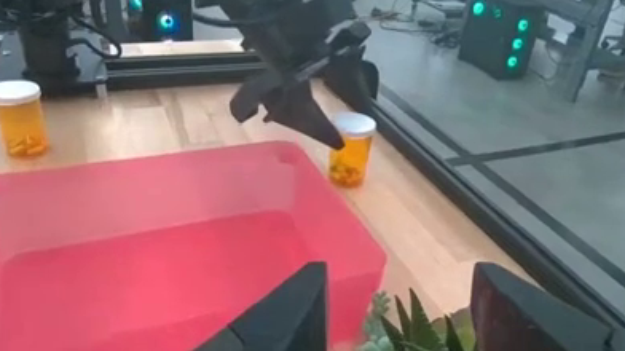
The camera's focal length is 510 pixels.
How far ahead along the tool axis is the far-edge bottle from the TCP? Measure in meters. Roughly is fine. Answer: 0.42 meters.
